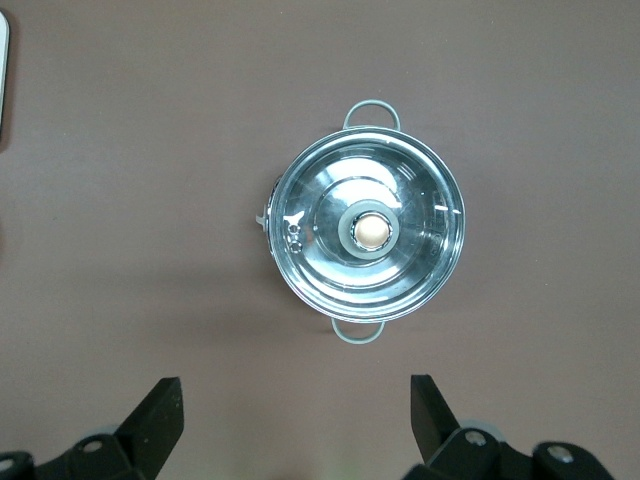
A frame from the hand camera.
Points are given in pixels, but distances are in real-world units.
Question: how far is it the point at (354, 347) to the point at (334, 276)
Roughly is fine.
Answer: Around 15 centimeters, point to point.

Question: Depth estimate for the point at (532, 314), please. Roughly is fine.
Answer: Looks like 62 centimeters.

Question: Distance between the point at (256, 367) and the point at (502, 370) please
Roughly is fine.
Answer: They're about 40 centimeters apart.

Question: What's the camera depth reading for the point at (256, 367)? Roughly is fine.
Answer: It's 63 centimeters away.

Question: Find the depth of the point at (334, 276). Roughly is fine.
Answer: Depth: 55 centimeters.

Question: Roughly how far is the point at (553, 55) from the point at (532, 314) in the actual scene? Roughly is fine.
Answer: They're about 40 centimeters apart.

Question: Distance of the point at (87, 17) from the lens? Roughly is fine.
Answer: The point at (87, 17) sits about 57 centimeters away.

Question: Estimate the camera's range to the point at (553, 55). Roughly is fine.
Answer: The camera is 58 centimeters from the point at (553, 55).

